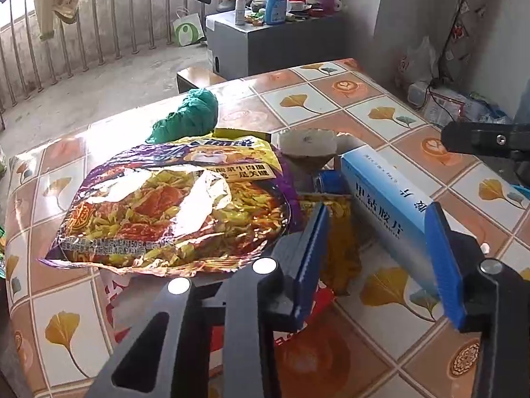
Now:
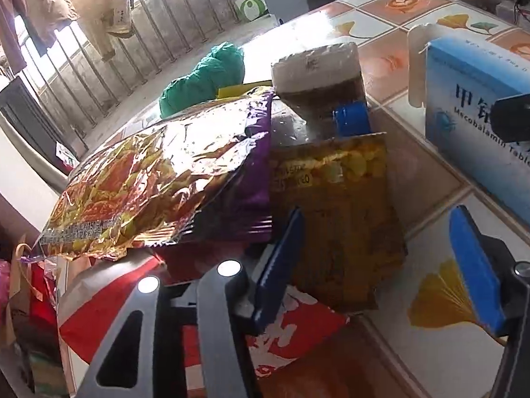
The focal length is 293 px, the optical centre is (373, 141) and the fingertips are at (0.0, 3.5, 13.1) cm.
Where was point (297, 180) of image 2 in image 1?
[306, 210]
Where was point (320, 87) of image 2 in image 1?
[311, 156]
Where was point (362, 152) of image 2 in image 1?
[339, 203]
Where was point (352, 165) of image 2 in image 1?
[336, 209]
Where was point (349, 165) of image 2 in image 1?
[335, 209]
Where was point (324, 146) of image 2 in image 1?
[319, 196]
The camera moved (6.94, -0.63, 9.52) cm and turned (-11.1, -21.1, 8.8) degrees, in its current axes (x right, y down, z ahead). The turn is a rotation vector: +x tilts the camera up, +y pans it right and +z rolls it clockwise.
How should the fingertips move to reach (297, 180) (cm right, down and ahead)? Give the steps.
In image 1: (306, 210)
Lens distortion: small
Without the rotation = (306, 210) rotated by (11.1, 21.1, -8.8) degrees = (422, 152)
Parallax in x = 422 - 297 = 125 px
Pixels from centre = 422 - 373 = 49 px
Depth = (focal length · move right - pixels from centre · move ahead) / parallax = (293 · 6.94 - 49 · 9.52) / 125 = (2033.42 - 466.48) / 125 = 1566.94 / 125 = 12.5 cm
Right of the camera = (x - centre x) · depth / focal length = (297 - 373) · 12.5 / 293 = -3.2 cm
Down from the camera = (y - centre y) · depth / focal length = (180 - 141) · 12.5 / 293 = 1.7 cm
From the fingertips = (right, down, depth) - fingertips = (-3.2, 1.7, 12.5) - (0.0, 3.5, 13.1) = (-3.2, -1.8, -0.6) cm
Between the fingers? no
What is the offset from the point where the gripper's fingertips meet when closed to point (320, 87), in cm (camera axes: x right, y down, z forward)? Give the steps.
In image 1: (311, 156)
Lens distortion: small
Without the rotation = (311, 156) rotated by (11.1, 21.1, -8.8) degrees = (419, 100)
Parallax in x = 419 - 320 = 99 px
Pixels from centre = 419 - 373 = 46 px
Depth = (focal length · move right - pixels from centre · move ahead) / parallax = (293 · 6.94 - 46 · 9.52) / 99 = (2033.42 - 437.92) / 99 = 1595.5 / 99 = 16.1 cm
Right of the camera ≈ -3.0 cm
Down from the camera ≈ -3.1 cm
From the fingertips = (right, down, depth) - fingertips = (-3.0, -3.1, 16.1) - (0.0, 3.5, 13.1) = (-3.0, -6.6, 3.0) cm
Between the fingers? no
